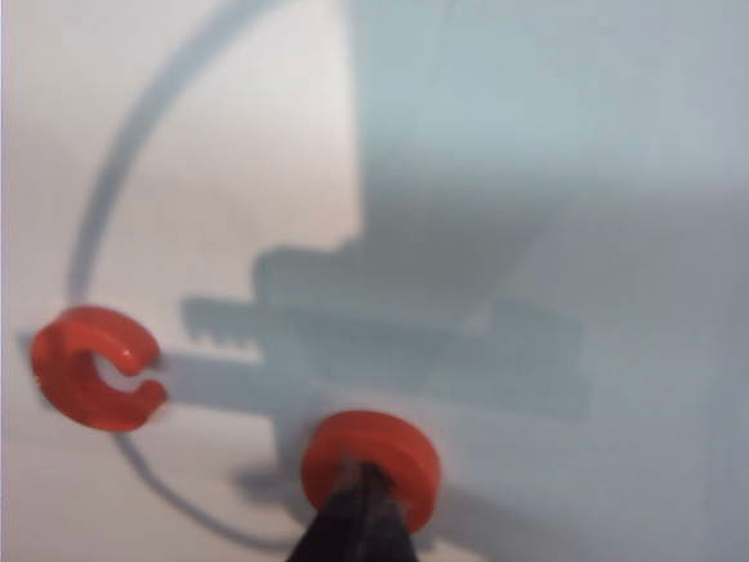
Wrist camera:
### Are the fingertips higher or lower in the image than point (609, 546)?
higher

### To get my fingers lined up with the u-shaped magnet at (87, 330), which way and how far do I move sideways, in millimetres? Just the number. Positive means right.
-46

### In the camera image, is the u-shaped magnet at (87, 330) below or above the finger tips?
above

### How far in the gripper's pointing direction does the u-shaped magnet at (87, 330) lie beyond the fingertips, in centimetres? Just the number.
1.3

